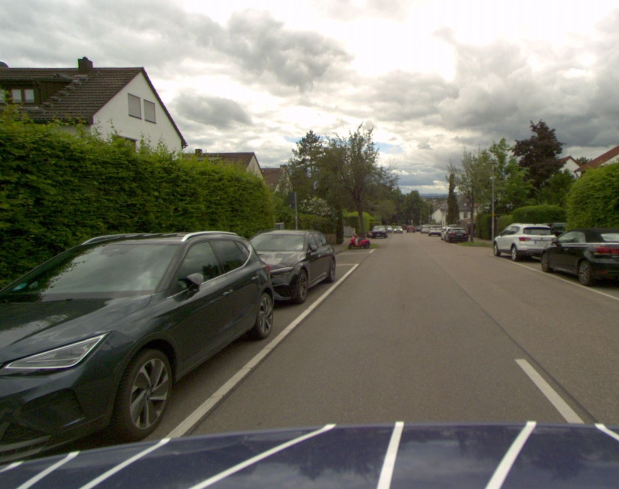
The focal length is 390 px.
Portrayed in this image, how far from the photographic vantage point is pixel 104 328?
11.4ft

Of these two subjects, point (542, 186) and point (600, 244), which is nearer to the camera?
point (600, 244)

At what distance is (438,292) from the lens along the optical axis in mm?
9381

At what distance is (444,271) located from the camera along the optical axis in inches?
517

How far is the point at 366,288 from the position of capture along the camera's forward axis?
10.3 meters

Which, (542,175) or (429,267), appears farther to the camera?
(542,175)

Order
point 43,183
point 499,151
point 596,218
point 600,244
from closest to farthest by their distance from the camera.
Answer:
point 43,183 < point 600,244 < point 596,218 < point 499,151

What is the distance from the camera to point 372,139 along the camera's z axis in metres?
30.9

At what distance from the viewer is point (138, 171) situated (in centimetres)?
864

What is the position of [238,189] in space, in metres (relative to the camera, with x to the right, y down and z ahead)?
(-1.99, -1.71, 12.80)

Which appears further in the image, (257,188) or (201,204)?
(257,188)

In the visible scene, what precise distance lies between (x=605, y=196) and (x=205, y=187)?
14.2 meters

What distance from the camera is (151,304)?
3757 mm

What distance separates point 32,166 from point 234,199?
256 inches

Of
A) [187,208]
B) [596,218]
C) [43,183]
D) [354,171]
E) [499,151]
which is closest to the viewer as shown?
[43,183]

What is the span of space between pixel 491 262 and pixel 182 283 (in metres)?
13.3

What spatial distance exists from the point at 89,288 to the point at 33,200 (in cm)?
234

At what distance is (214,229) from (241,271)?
6929 mm

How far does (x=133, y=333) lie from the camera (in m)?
3.39

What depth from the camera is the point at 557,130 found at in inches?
1544

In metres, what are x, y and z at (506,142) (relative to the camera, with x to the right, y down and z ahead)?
(20.94, -10.83, 37.31)

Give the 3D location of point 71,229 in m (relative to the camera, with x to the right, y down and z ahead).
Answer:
(-3.67, -0.26, 7.40)

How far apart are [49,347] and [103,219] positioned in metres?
5.27
